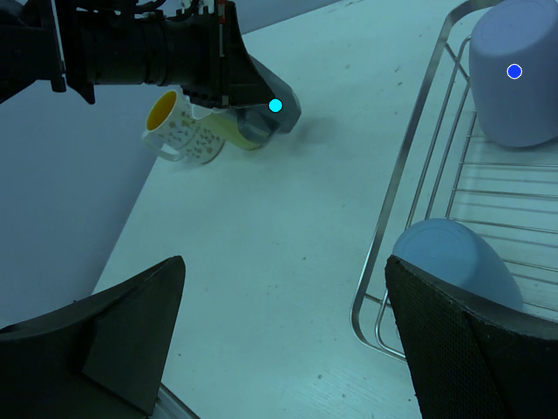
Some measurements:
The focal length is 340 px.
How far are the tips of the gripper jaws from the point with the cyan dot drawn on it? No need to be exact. The gap is 32 cm.
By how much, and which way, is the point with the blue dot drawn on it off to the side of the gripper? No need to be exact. Should be 16 cm to the right.
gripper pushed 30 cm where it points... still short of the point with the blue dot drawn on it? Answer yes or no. no
